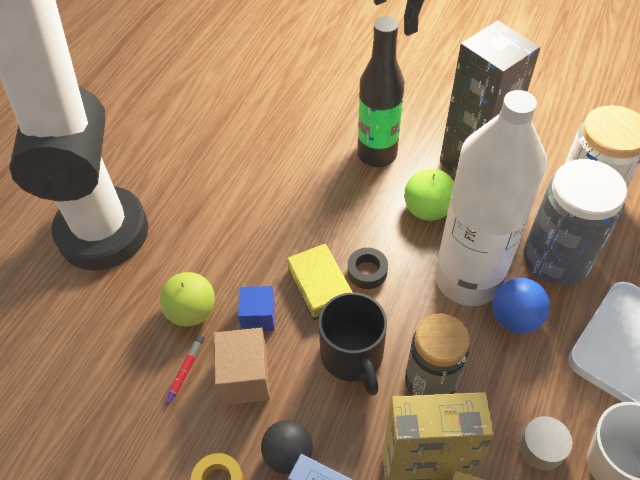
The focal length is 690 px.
Operator: Check if the bottle seen at (x=491, y=202) is closer to camera than the block seen at (x=257, y=308). Return a boolean.
Robot: true
Operator: whats closer to the camera the point at (x=335, y=50) or the pen seen at (x=185, y=368)
Robot: pen seen at (x=185, y=368)
Operator: Give me the depth of the jar seen at (x=574, y=221). [inches] Leave out the unit.
Robot: 30.9
Operator: Nearer to camera: the point at (x=233, y=98), or the point at (x=496, y=173)?
Robot: point at (x=496, y=173)
Operator: The point at (x=483, y=351) is how far from the camera, in inches? Leave out the unit.
Robot: 33.1
